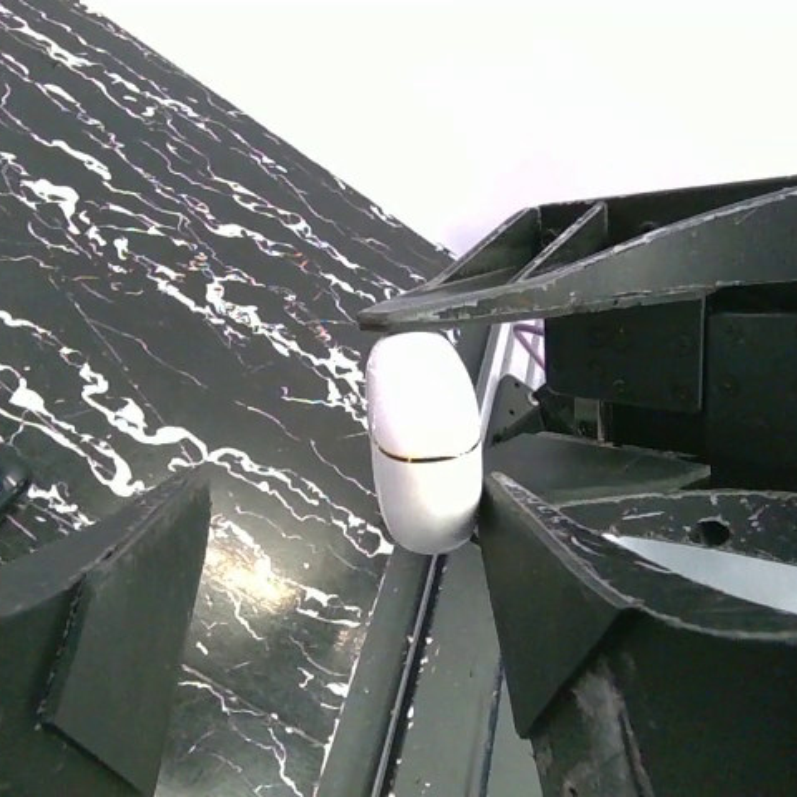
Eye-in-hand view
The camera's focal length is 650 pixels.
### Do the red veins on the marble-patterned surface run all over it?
The veins are white, not red.

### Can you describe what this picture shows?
Black gripper parts surround a rounded white object, with a dark marble-patterned surface behind it and a bright white area at the top.

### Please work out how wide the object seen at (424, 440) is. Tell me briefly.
It measures about 0.9 inches.

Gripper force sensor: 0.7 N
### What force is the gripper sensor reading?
0.7 N

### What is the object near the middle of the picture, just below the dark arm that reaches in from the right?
It is a smooth, rounded white object with a thin gold-coloured line around it.

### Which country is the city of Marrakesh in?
Morocco

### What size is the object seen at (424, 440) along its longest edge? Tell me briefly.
I'd guess 1.9 inches.

